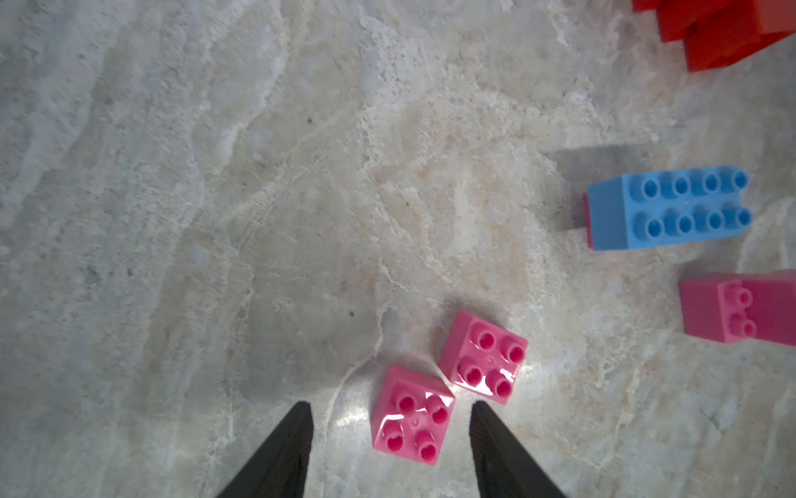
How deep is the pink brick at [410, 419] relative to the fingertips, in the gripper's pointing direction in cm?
about 2.0 centimetres
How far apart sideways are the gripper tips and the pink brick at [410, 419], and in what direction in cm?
0.8 centimetres right
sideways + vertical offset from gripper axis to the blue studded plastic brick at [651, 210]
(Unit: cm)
11.6 centimetres right, 4.8 centimetres up
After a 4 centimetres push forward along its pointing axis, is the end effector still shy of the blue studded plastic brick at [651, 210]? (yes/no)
yes
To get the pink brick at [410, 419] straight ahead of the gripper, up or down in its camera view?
down
